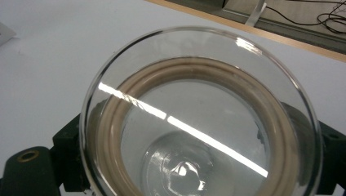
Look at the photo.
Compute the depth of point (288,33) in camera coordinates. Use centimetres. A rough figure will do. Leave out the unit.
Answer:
132
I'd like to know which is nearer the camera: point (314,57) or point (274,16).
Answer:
point (314,57)
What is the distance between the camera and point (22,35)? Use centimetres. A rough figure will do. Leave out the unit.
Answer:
25
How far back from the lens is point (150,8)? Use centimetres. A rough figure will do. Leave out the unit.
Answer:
30
